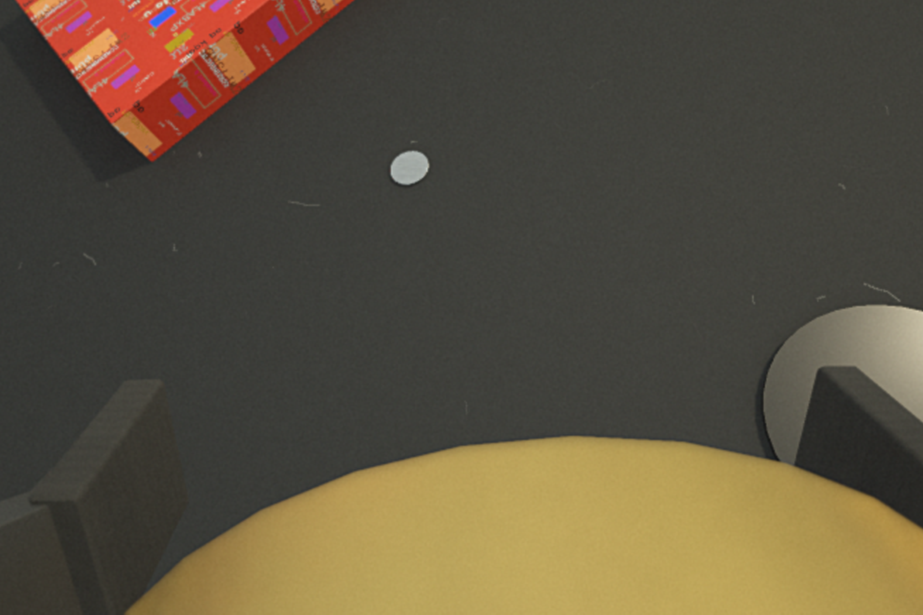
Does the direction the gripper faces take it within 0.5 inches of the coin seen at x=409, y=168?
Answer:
nope
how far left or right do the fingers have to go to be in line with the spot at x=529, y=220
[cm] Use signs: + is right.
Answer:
+4.1
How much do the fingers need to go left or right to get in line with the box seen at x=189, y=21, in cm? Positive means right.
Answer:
-15.6
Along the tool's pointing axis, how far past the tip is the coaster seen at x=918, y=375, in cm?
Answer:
13.0
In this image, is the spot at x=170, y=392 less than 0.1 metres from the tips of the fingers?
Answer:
nope
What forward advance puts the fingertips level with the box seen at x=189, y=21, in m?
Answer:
0.339
